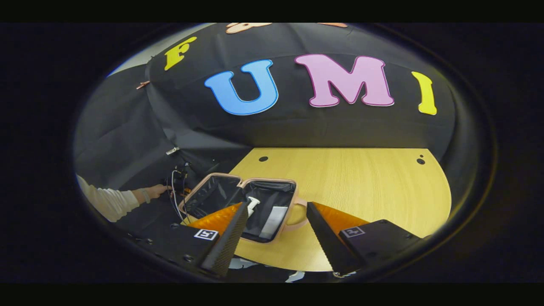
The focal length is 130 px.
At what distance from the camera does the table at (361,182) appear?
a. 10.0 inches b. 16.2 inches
b
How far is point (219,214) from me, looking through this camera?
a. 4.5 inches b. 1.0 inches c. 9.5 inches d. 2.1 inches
a
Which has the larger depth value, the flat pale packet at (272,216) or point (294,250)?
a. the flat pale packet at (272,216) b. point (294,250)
a
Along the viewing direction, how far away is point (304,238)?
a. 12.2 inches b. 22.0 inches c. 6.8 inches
a
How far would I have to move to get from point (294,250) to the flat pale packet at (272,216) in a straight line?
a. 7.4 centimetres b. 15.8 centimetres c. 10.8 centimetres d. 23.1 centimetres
b
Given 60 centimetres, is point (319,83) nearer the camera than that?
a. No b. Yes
b
